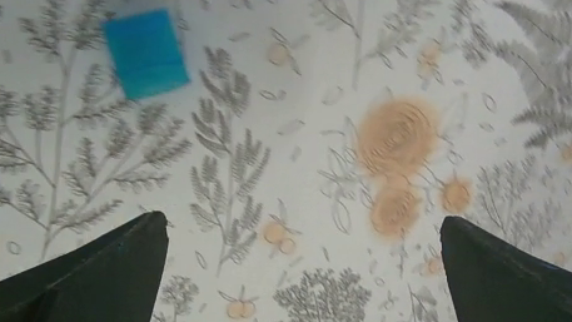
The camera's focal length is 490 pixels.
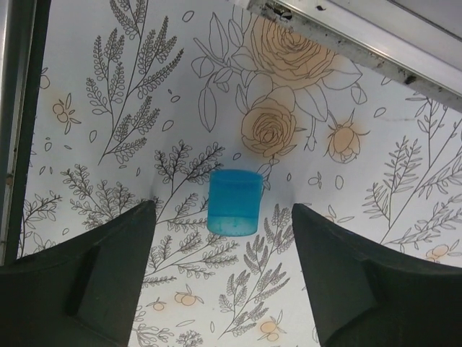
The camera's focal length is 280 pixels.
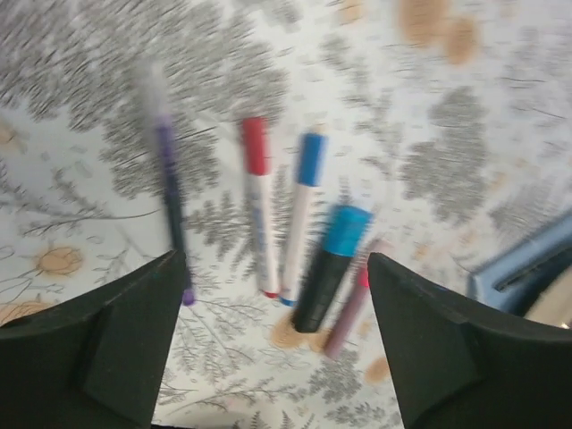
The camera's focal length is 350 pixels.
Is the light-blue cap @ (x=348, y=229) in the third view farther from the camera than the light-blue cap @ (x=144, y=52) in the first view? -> yes
